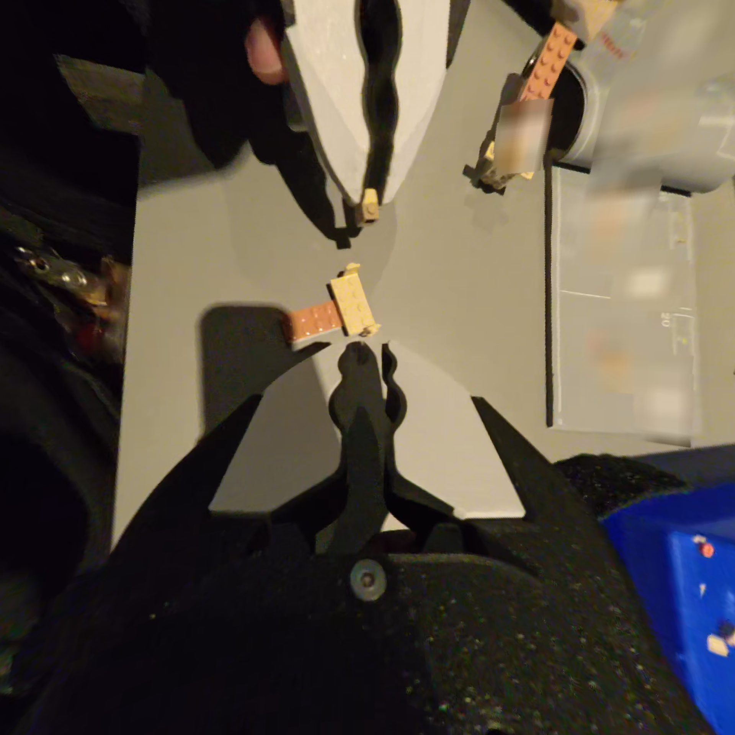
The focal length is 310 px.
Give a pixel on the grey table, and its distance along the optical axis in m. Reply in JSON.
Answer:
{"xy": [457, 278], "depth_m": 0.201}

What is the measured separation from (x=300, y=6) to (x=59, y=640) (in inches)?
11.66

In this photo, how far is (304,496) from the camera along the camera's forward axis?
0.066 m

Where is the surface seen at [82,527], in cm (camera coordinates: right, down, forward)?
(-15.9, 8.9, 17.2)

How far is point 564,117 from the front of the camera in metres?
0.223

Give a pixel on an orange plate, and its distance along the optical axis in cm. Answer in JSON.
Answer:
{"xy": [315, 321], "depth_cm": 17.5}

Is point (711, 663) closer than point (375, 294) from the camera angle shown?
No

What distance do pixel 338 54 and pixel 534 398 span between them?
201 millimetres

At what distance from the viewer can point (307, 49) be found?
10.3 centimetres

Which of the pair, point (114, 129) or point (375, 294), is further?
point (114, 129)

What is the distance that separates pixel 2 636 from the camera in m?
0.159

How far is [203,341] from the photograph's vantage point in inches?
6.57

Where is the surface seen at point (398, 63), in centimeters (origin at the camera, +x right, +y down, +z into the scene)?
(1.2, -11.5, 11.6)

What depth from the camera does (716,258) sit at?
24.7cm

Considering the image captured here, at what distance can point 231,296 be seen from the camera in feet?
0.565

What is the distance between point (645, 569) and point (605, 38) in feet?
1.223

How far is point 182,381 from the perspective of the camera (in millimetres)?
163

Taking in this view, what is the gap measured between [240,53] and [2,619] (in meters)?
0.335

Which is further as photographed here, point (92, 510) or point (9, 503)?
point (92, 510)
